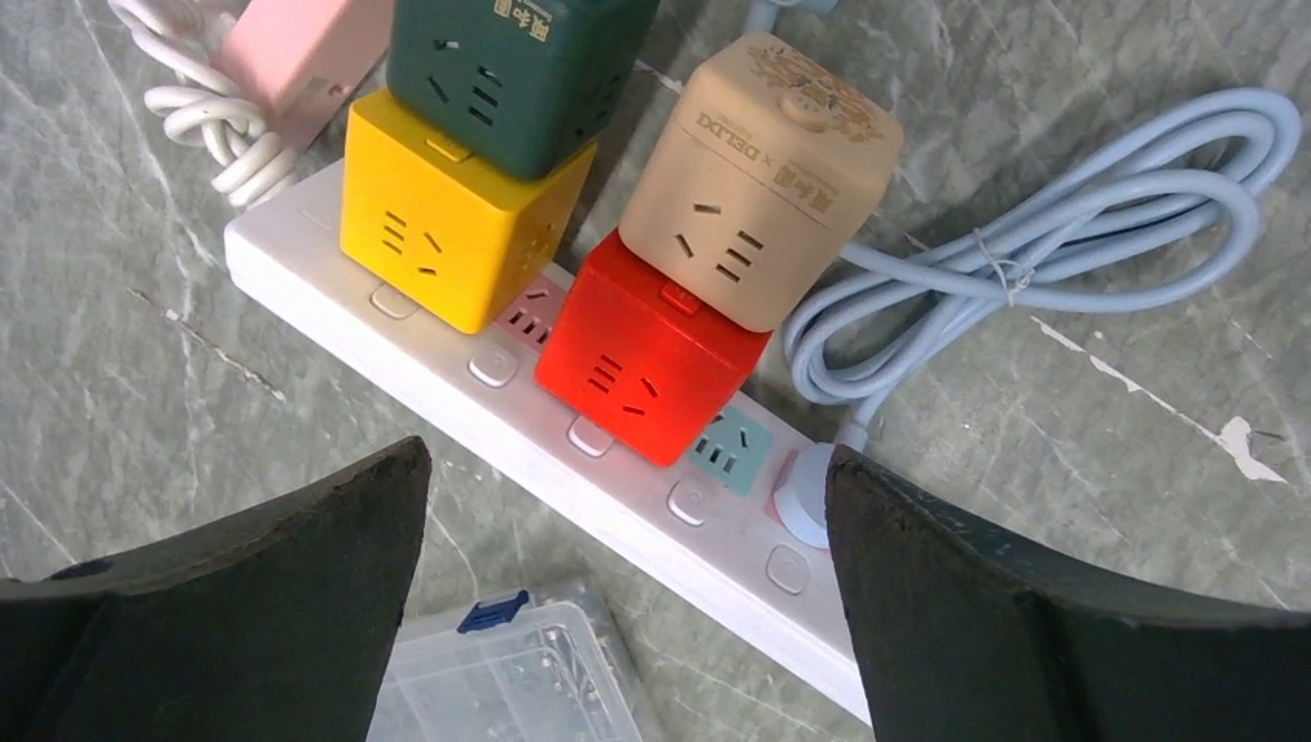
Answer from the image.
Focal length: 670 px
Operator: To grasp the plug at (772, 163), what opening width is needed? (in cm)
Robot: 5.5 centimetres
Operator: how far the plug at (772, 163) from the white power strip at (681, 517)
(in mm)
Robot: 120 millimetres
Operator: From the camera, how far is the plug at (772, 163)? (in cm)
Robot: 16.2 centimetres
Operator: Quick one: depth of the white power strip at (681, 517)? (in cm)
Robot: 22.6 centimetres
